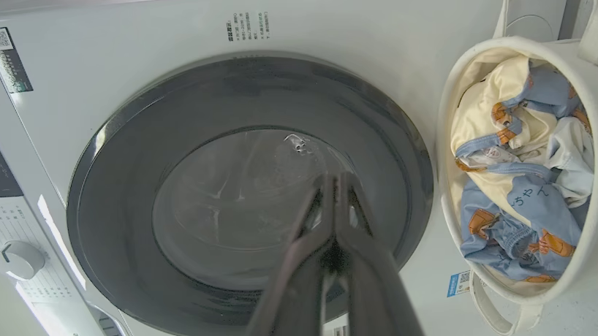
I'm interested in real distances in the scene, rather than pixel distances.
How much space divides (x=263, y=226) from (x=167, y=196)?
0.533 feet

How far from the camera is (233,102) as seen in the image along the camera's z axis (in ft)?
1.31

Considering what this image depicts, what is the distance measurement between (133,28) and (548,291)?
1.612ft

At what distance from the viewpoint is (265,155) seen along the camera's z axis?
52.4 cm

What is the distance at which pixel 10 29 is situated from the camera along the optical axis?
1.155ft

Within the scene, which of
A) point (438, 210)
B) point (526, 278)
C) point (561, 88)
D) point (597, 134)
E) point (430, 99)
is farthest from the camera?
point (438, 210)

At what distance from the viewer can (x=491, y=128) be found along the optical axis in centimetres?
37.6

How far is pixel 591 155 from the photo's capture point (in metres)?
0.32

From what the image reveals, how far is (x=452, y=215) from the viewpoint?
51.5 centimetres

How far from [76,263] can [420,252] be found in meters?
0.52

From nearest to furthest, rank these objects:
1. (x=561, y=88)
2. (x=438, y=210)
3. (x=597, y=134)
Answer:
(x=597, y=134)
(x=561, y=88)
(x=438, y=210)

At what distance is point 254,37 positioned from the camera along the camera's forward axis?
391 mm

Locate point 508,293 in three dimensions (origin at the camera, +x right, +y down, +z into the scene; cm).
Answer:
(24.2, 14.6, 40.9)

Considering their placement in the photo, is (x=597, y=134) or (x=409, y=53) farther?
(x=409, y=53)

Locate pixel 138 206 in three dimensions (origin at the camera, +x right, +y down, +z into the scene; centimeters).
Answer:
(-20.4, 4.8, 48.8)

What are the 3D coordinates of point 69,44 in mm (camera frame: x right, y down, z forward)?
(-228, -123, 366)

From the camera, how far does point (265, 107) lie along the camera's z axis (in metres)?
0.41

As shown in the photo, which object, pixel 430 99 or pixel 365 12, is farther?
pixel 430 99

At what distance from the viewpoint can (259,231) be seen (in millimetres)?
603

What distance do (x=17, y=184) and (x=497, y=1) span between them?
24.39 inches

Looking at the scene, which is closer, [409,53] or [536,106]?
[536,106]

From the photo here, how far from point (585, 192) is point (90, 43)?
508 mm

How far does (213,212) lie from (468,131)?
36.9cm
